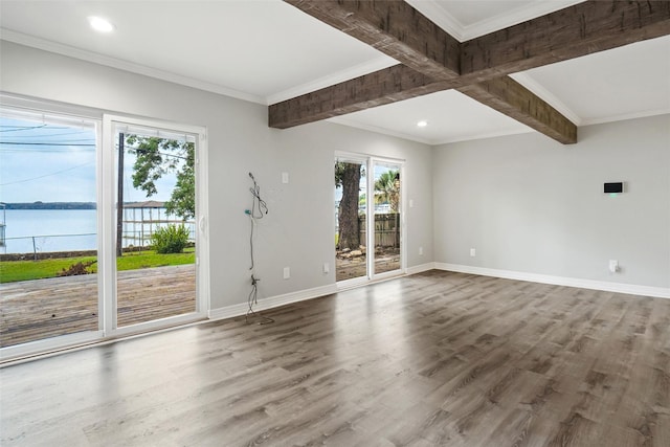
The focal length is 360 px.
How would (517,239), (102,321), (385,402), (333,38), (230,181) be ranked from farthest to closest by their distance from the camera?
1. (517,239)
2. (230,181)
3. (102,321)
4. (333,38)
5. (385,402)

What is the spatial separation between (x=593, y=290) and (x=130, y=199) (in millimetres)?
6204

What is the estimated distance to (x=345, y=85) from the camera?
3.62m

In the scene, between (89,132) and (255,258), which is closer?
(89,132)

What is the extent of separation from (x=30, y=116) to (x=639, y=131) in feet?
23.3

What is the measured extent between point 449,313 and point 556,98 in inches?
114

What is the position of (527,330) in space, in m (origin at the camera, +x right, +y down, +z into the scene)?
(1.94, 1.08, 3.63)

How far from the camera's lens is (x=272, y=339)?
134 inches

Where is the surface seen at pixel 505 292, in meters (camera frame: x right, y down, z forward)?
(2.47, 1.00, 5.21)

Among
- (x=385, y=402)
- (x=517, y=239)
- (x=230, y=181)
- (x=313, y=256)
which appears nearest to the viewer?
(x=385, y=402)

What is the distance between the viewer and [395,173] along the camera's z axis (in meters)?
6.51

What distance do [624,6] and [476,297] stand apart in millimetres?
3648

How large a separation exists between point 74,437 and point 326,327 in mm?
2227

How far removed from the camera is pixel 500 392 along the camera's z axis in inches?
95.1

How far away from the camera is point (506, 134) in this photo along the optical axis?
6.22m

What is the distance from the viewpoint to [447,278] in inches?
245

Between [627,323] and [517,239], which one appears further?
[517,239]

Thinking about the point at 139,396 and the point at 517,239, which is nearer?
the point at 139,396

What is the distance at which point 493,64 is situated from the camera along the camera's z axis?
263 cm

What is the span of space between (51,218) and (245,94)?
90.7 inches

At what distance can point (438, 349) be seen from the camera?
10.4 ft

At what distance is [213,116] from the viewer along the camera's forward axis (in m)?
3.99

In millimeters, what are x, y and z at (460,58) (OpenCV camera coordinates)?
(969, -1281, 2781)
